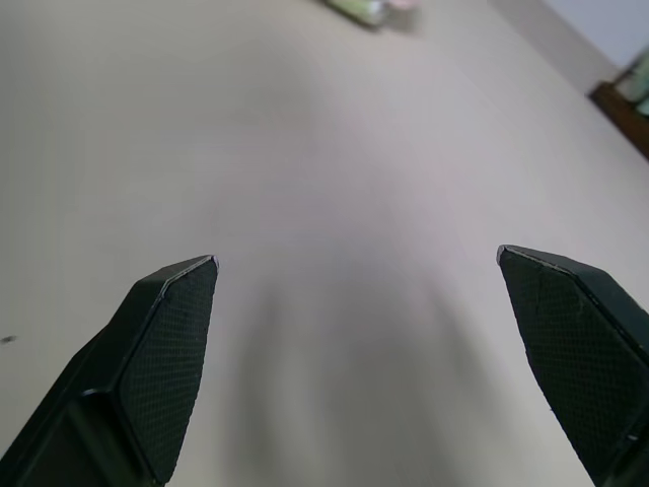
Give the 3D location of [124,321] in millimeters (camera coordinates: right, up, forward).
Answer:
(-32, -13, 65)

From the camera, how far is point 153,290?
0.072m

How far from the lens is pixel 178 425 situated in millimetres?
74

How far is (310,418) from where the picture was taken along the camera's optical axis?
0.457 feet

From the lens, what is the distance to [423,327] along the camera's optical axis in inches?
6.74

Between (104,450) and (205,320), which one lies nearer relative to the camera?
(104,450)

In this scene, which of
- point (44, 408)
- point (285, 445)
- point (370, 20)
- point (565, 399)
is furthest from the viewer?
point (370, 20)

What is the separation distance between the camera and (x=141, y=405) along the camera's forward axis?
0.061 metres

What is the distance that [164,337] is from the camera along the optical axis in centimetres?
6.9

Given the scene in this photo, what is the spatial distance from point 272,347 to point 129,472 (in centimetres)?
8.8

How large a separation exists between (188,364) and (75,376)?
0.083ft

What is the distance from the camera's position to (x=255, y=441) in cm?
12.7

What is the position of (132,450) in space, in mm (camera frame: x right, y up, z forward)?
(-29, -32, 61)

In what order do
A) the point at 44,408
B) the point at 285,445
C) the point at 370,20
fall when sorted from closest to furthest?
the point at 44,408, the point at 285,445, the point at 370,20

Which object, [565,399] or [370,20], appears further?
[370,20]

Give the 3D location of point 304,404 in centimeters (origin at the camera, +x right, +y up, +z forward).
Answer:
(-0.5, -5.7, 14.2)

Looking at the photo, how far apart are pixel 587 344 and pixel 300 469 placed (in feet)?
0.316

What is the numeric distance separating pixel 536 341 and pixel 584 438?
2.1 cm

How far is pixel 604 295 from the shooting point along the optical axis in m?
0.067

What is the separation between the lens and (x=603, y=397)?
64 millimetres

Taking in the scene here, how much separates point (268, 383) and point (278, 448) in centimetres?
2.2

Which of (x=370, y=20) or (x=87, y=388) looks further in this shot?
(x=370, y=20)

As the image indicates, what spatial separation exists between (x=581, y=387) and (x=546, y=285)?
0.020 metres
